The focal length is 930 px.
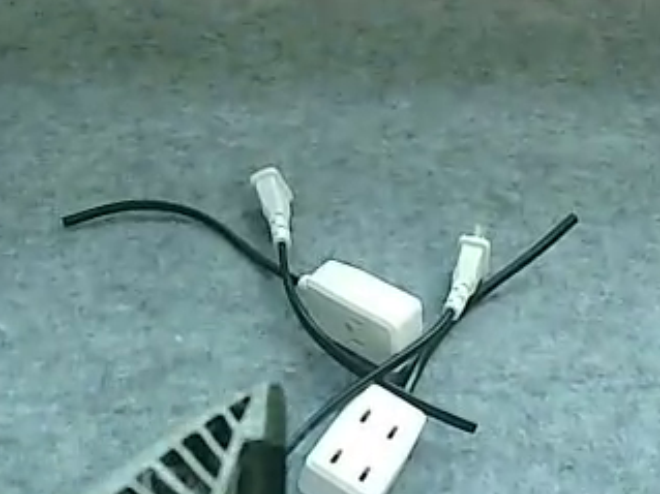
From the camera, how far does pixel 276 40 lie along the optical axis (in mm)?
550

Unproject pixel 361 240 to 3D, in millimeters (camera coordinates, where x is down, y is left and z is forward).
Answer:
(-3, -15, 449)

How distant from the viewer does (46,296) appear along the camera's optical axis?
16.51 inches

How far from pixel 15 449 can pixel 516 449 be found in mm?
197

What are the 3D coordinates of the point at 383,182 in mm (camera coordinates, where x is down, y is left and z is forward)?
(-33, -28, 477)

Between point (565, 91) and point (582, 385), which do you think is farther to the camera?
point (565, 91)

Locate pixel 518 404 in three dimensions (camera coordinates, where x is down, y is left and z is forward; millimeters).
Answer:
(66, -79, 391)

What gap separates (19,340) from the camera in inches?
15.89

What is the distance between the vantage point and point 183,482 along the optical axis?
4.14 inches

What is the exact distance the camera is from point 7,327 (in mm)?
407

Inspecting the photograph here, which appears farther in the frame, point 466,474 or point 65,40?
point 65,40

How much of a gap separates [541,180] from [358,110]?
107 millimetres

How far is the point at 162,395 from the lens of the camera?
15.24 inches

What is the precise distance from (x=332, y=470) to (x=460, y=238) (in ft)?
0.501

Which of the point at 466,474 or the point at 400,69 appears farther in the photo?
the point at 400,69

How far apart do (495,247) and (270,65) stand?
0.178 meters

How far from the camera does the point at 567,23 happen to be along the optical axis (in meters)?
0.574

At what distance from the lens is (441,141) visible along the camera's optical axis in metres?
0.500

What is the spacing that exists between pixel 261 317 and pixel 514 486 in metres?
0.131

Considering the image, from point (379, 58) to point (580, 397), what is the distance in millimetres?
241

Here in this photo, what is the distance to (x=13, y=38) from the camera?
0.540 metres
